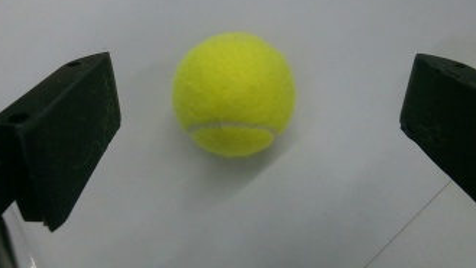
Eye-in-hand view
How wide does the hand have to open to take the tennis ball near 235,90?
a: 37 mm b: 61 mm

b: 61 mm

What's the depth of the tennis ball near 235,90 in this frame?
a: 143 mm b: 231 mm

a: 143 mm

